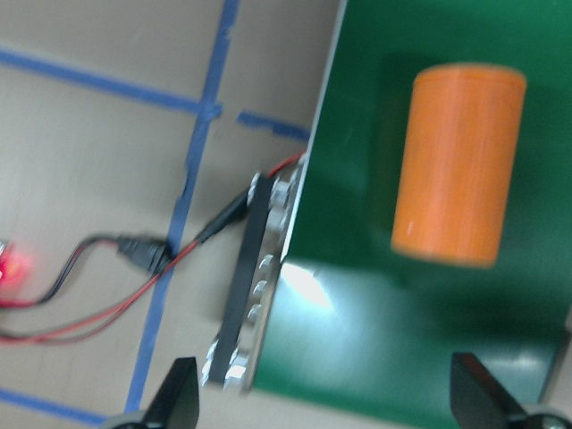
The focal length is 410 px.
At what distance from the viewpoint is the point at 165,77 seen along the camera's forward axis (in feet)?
0.905

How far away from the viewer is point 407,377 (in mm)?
219

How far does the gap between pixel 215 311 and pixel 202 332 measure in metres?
0.018

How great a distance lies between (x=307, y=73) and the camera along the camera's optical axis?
274mm

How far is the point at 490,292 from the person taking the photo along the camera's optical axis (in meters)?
0.212

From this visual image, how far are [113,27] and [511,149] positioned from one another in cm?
25.2

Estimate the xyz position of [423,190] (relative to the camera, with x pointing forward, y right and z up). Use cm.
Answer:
(18.8, 6.1, 1.1)

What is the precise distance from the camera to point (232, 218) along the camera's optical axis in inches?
11.02

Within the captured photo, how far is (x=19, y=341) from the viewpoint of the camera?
29.5 centimetres

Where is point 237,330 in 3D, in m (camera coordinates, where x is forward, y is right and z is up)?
(0.223, -0.027, -0.061)

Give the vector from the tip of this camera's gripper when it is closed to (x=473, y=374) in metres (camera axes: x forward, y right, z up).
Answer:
(-0.033, 0.044, 0.009)

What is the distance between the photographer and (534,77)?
0.659 ft

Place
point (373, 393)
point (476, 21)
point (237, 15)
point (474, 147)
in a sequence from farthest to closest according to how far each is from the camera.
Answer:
point (237, 15)
point (373, 393)
point (476, 21)
point (474, 147)

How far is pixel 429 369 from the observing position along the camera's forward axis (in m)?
0.218

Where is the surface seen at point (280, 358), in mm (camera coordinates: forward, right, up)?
(219, -4, -75)

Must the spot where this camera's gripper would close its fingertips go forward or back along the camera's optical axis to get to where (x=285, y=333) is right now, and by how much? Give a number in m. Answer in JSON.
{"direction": "forward", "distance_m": 0.057}

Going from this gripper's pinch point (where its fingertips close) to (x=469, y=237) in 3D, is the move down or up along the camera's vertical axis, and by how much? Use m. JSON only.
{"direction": "up", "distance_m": 0.048}

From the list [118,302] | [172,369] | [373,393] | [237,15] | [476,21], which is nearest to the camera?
[172,369]

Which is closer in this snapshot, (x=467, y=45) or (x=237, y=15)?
(x=467, y=45)

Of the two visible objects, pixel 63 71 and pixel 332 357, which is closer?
pixel 332 357

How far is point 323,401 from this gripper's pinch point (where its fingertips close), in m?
0.074

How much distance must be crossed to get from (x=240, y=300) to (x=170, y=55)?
16.8 cm

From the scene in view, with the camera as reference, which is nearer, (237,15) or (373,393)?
(373,393)

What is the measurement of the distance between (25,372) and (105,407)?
63mm

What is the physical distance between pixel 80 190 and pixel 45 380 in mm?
141

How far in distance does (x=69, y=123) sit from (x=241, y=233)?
13.8cm

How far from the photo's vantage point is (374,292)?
214 millimetres
